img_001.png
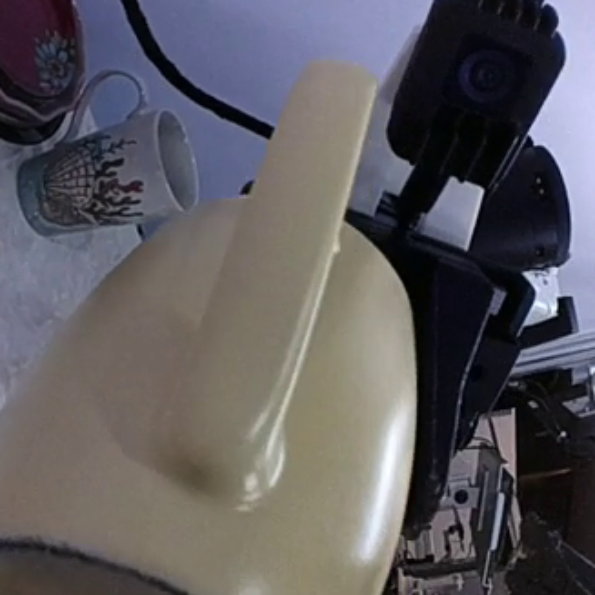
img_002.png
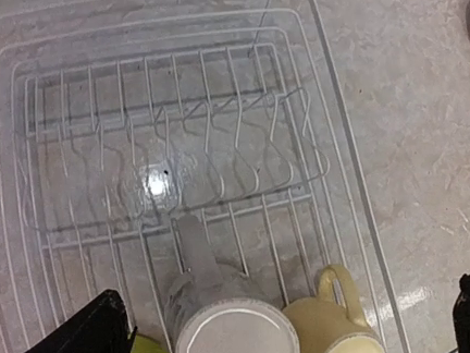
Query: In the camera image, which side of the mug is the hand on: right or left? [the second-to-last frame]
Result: right
